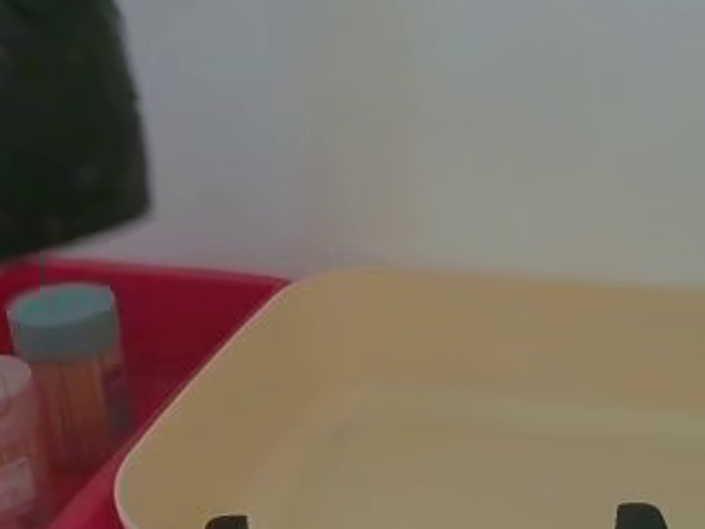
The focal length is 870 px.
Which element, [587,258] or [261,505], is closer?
[261,505]

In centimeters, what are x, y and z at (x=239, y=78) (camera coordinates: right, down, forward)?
(-5.9, -9.7, 46.9)

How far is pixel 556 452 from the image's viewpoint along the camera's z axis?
16.76 inches

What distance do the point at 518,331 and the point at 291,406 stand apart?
0.127 meters

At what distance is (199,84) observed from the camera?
477mm

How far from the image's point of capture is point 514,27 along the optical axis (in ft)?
1.384

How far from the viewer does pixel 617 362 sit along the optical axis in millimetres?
450

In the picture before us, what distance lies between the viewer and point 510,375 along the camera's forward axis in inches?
18.16

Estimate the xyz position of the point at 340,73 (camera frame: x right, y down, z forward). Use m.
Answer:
(-0.006, -0.096, 0.454)

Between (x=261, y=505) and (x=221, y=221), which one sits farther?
(x=221, y=221)

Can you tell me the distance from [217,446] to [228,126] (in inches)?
7.60

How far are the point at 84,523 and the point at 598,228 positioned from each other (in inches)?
11.39

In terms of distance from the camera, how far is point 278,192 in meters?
0.487

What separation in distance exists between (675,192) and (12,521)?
13.23 inches

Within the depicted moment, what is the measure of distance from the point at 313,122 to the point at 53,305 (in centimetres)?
16.2

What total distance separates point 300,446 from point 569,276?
0.167 meters

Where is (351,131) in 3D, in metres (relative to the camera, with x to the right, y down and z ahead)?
(0.000, -0.069, 0.463)

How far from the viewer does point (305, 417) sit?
17.65 inches

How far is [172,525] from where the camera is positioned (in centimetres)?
31.6

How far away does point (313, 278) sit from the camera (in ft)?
1.500
